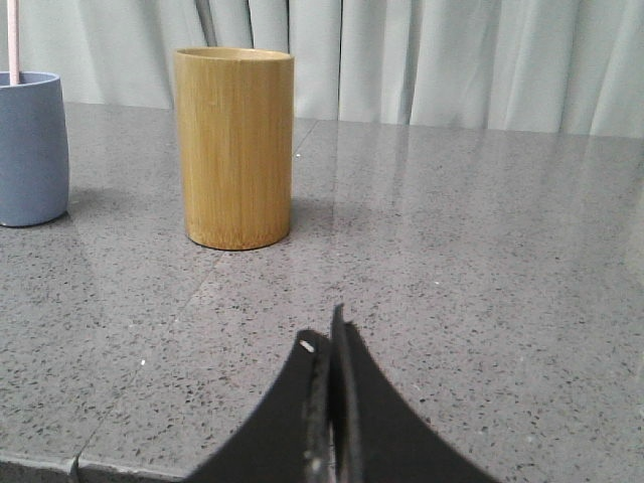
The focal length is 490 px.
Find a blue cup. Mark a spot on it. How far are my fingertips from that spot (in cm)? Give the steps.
Where the fingertips would meet: pixel (331, 365), depth ≈ 11.7 cm
Blue cup: pixel (34, 153), depth ≈ 35.7 cm
Ahead = object depth - fingertip depth = 35.7 - 11.7 = 24.0 cm
Right of the fingertips ≈ -20.6 cm
Down from the fingertips ≈ -8.6 cm
Total distance = √(ahead² + right² + down²) = √(24.0² + (-20.6)² + (-8.6)²) = 32.8 cm
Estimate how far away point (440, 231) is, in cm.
39.6
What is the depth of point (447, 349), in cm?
25.9
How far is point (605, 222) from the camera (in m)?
0.420
